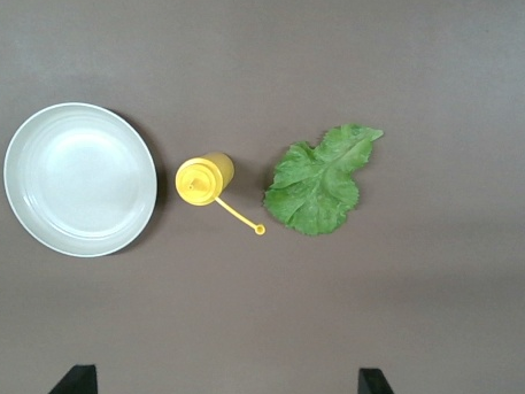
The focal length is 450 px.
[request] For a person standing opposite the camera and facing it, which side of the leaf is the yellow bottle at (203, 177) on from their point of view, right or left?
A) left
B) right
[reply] B
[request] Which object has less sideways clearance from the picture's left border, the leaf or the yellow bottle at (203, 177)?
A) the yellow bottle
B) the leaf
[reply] A
